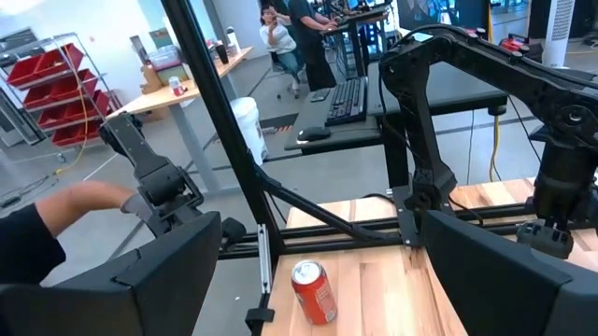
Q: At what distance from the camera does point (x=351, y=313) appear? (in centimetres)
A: Along the camera's viewing axis, point (x=351, y=313) is 58.1 cm out.
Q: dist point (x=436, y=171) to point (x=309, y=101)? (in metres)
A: Going straight from point (x=436, y=171) to point (x=309, y=101) covers 0.931 m.
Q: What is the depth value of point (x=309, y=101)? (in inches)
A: The estimated depth of point (x=309, y=101) from the camera is 56.4 in.
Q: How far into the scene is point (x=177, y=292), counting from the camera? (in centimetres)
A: The camera is separated from point (x=177, y=292) by 7.6 cm.
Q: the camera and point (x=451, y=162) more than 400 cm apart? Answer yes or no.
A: No.
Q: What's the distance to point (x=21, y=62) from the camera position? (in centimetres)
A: Seen from the camera, point (x=21, y=62) lies at a depth of 418.4 cm.
